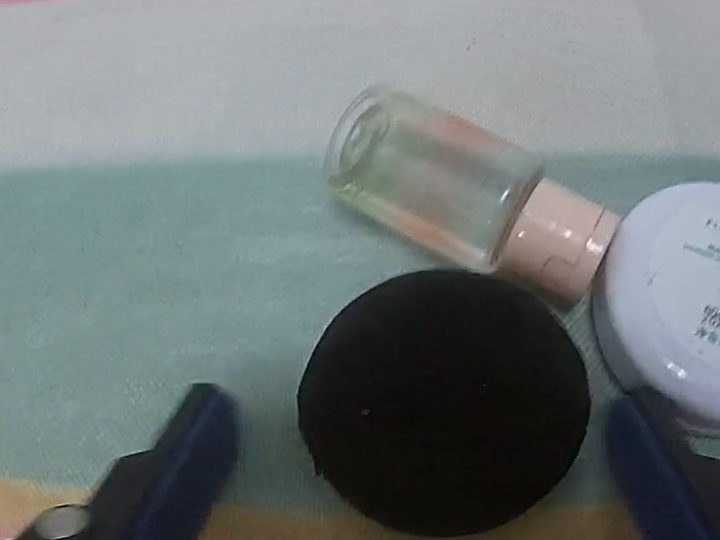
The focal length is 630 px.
Scanning the photo from right to left, which object comes up first: the bottle at (x=413, y=166) or the white compact at (x=716, y=310)? Answer: The white compact
Suppose a tracker confused the two and placed the white compact at (x=716, y=310) at the bottle at (x=413, y=166)'s location. In the image, is its error toward the right or left? Answer: Left
Suppose a robot drags the cloth at (x=89, y=218) a little to the right. Relative to the image, is that away from the centre or toward the centre? Answer: Toward the centre
